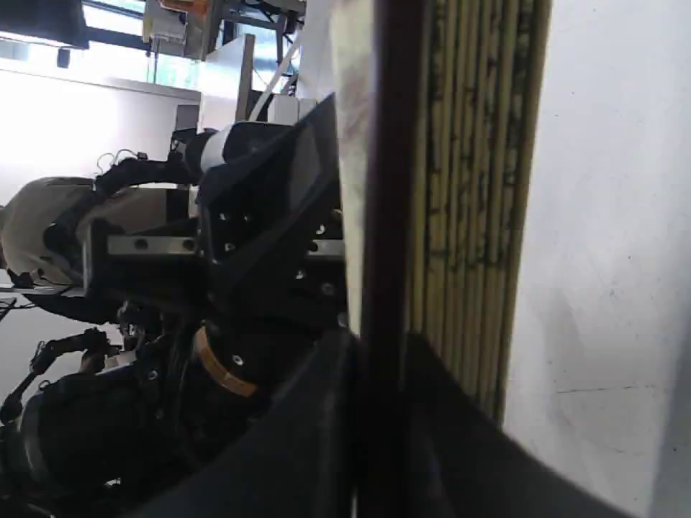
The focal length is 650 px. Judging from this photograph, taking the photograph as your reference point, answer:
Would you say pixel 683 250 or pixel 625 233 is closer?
pixel 683 250

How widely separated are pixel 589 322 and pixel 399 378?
0.202 m

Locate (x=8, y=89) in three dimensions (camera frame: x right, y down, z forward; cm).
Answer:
(-195.1, -98.9, 387.3)

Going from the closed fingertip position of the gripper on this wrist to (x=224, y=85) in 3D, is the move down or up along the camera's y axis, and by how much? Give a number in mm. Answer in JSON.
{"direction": "up", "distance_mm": 546}

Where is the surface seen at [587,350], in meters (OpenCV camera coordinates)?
(0.102, 0.038, 0.276)

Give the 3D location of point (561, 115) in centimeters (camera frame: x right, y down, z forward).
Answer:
(10.2, -6.8, 30.3)

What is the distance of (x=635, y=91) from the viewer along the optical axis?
256 mm

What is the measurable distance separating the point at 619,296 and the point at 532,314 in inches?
2.46

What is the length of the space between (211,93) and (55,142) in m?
2.010

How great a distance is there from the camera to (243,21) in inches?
133.25

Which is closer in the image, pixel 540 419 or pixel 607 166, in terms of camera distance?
pixel 607 166

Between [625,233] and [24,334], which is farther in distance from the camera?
[24,334]

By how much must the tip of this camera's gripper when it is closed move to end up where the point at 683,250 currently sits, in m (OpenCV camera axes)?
(0.114, -0.026, 0.107)

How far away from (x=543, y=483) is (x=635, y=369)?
20.2cm

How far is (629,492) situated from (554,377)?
60 millimetres

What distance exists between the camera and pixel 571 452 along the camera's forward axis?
0.931 feet

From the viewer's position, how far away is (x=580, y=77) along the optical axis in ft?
0.957

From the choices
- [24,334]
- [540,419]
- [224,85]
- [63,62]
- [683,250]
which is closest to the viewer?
[683,250]

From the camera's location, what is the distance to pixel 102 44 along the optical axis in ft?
13.711

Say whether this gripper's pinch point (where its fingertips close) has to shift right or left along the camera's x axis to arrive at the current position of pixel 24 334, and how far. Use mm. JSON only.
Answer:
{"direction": "left", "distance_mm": 1714}

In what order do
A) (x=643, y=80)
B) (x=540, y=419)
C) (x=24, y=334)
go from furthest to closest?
(x=24, y=334), (x=540, y=419), (x=643, y=80)

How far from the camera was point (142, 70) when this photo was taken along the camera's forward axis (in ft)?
13.864

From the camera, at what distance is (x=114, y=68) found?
4.190m

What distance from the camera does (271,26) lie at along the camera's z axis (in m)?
3.372

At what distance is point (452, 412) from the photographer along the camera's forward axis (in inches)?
3.39

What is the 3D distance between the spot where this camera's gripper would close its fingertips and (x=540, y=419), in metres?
0.209

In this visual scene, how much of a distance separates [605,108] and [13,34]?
3.742 metres
